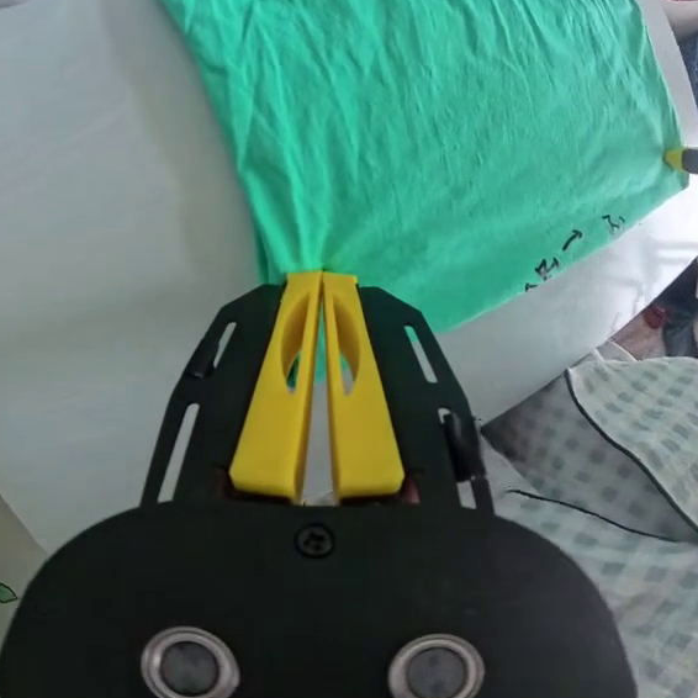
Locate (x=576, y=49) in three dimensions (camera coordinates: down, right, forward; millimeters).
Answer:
(-280, 241, 217)

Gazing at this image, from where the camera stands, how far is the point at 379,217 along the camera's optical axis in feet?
0.68

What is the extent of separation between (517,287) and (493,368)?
6.9 centimetres

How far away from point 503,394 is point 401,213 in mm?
182

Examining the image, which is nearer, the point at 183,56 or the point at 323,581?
the point at 323,581

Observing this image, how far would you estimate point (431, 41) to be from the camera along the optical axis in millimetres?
179

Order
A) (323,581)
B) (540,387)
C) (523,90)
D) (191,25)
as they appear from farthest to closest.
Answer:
(540,387)
(523,90)
(191,25)
(323,581)

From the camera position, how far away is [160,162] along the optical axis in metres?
0.17

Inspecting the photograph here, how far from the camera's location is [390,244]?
21.4 cm

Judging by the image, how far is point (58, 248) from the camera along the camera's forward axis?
0.534 ft

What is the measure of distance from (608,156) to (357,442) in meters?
0.38

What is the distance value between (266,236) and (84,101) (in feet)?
0.50

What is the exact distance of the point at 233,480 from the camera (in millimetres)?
66

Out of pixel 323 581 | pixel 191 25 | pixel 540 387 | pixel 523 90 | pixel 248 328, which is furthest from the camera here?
pixel 540 387

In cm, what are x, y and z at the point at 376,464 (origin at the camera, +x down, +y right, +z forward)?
(2.4, 0.6, 7.1)

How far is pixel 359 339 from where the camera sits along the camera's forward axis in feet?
0.31

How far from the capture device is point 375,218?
0.21m

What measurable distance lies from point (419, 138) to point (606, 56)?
0.972ft

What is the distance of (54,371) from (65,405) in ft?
0.08

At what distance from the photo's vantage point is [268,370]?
86 mm

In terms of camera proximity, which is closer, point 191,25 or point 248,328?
point 248,328

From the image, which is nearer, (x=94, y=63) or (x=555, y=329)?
(x=94, y=63)

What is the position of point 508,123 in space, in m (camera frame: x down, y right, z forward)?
(-0.168, 0.130, 0.218)
